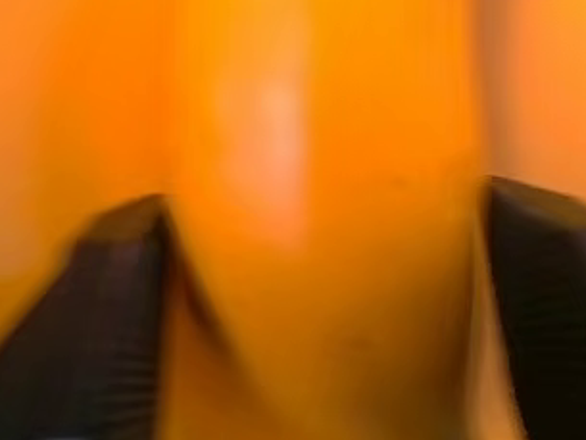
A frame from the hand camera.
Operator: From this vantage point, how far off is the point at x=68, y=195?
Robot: 10.1 centimeters from the camera.
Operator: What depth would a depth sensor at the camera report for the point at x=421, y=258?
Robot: About 8.7 centimeters from the camera.
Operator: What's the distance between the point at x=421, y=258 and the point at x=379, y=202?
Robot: Roughly 0.8 centimeters.
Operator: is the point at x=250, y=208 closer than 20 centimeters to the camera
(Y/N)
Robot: Y.
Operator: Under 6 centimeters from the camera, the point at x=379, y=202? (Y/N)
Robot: N.
